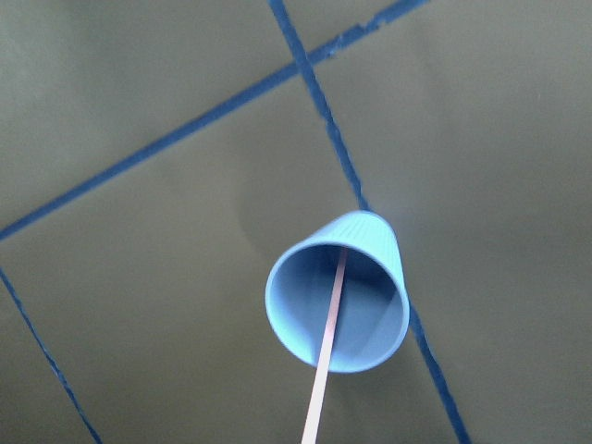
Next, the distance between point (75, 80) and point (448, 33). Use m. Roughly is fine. 0.31
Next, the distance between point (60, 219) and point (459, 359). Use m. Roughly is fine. 0.39
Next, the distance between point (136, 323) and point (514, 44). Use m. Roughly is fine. 0.40
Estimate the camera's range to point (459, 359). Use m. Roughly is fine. 0.34
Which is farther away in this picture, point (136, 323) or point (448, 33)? point (136, 323)
